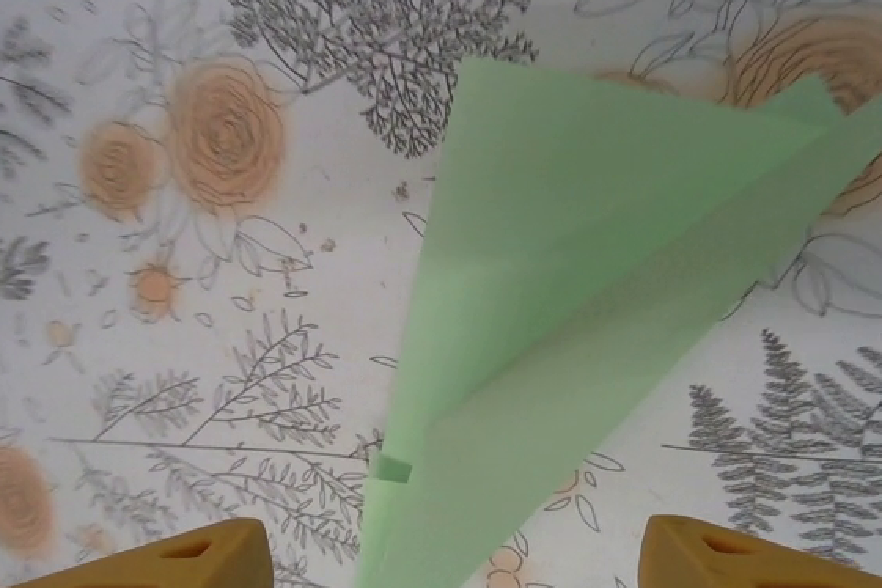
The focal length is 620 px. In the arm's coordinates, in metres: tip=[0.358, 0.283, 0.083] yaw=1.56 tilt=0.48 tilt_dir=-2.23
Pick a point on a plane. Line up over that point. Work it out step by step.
Plane: at (577, 341)
Where the gripper would land: (556, 419)
Offset right in the image ≈ 0.005 m
Offset up in the image ≈ 0.020 m
Image right, in the arm's axes = (cos(yaw), sin(yaw)) = (cos(1.56), sin(1.56)) = (0.011, 1.000)
Image up, in the arm's axes = (-sin(yaw), cos(yaw)) = (-1.000, 0.011)
Move = offset right × image right + offset up × image up = 0.005 × (0.011, 1.000) + 0.020 × (-1.000, 0.011) = (-0.020, 0.005) m
Target = tip + move = (0.358, 0.283) + (-0.020, 0.005) = (0.338, 0.288) m
Distance to move = √((-0.020)² + 0.005²) = 0.021 m
Lined up before moving (within 0.02 m)? 0.021 ≥ 0.02, so no
